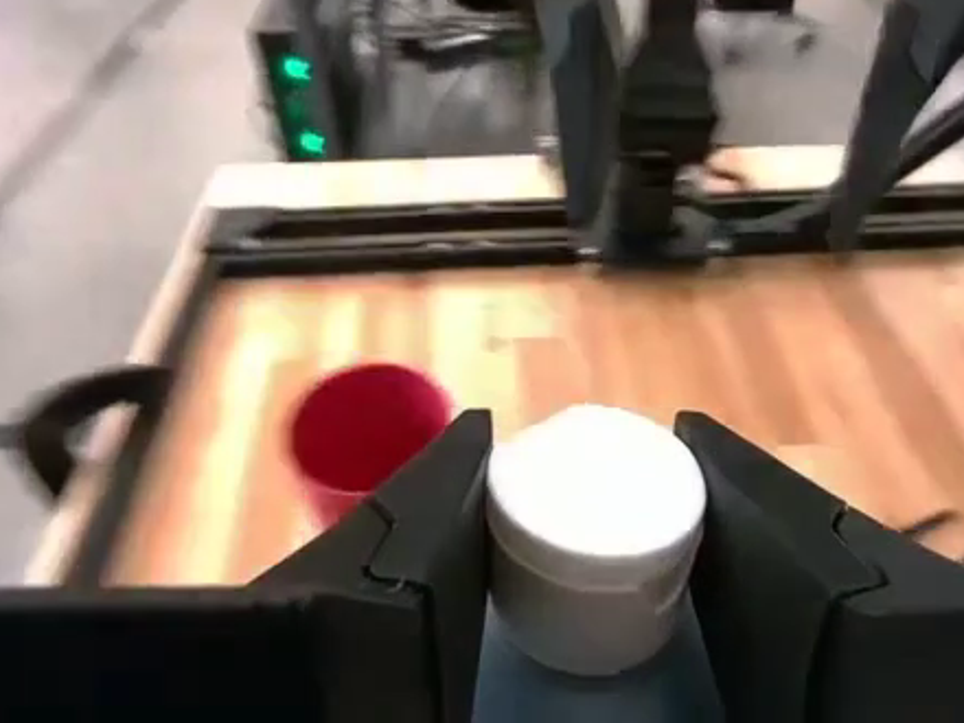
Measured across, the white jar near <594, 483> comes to 24 mm.
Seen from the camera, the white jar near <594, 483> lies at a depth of 86 mm.
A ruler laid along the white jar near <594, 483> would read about 34 mm.
